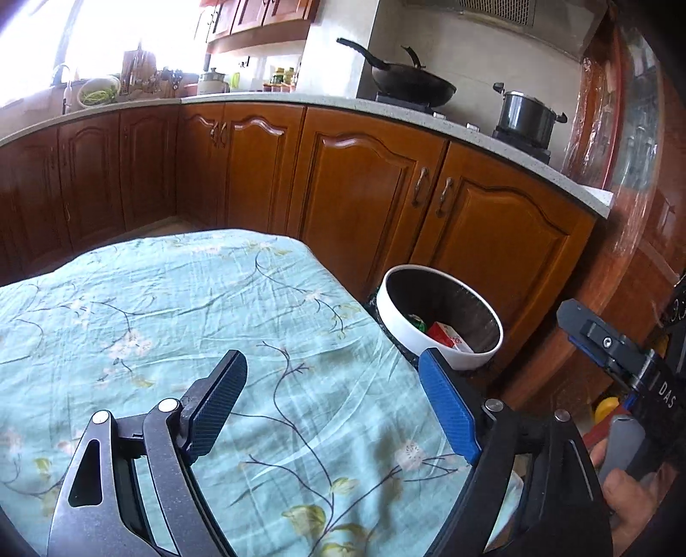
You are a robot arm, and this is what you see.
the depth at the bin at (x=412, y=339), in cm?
Maybe 29.0 cm.
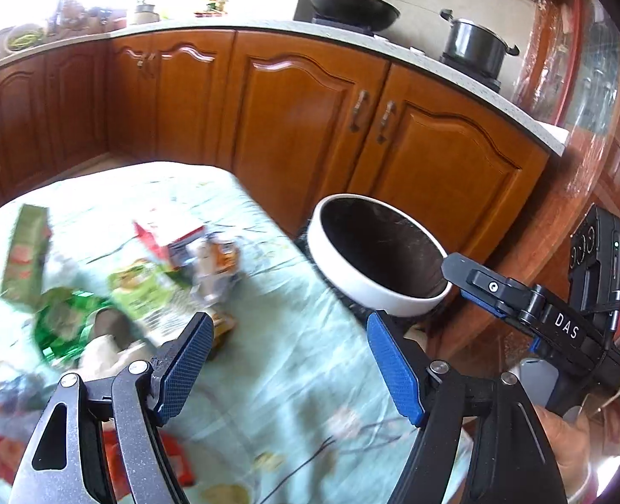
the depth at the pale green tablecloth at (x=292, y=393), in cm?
Maybe 18.2 cm.
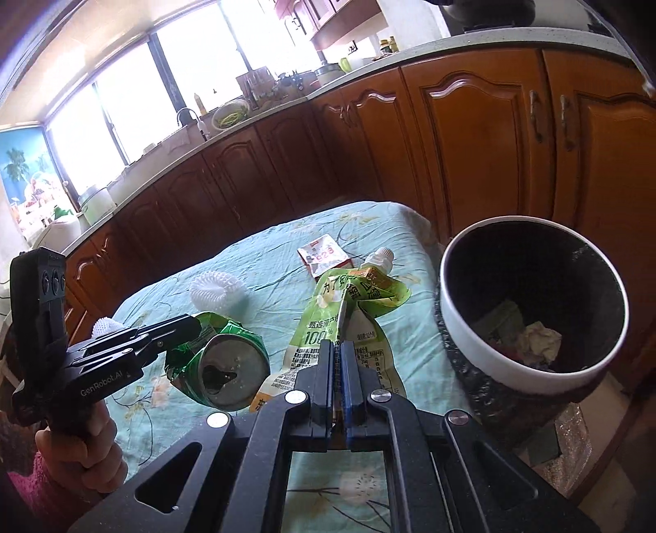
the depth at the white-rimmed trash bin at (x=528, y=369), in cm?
Maybe 11.6 cm.
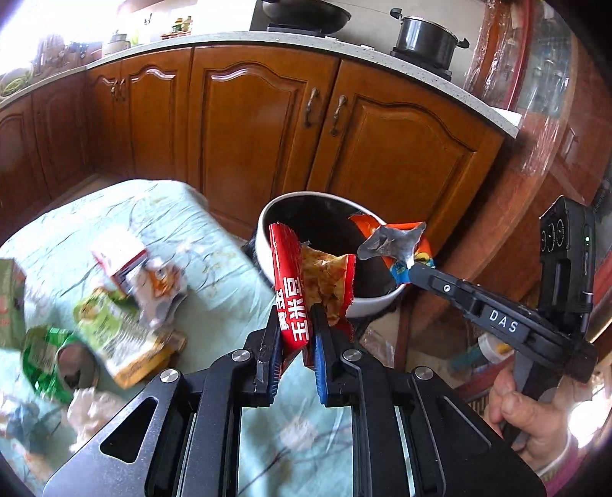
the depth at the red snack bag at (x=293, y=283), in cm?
Maybe 10.0 cm.
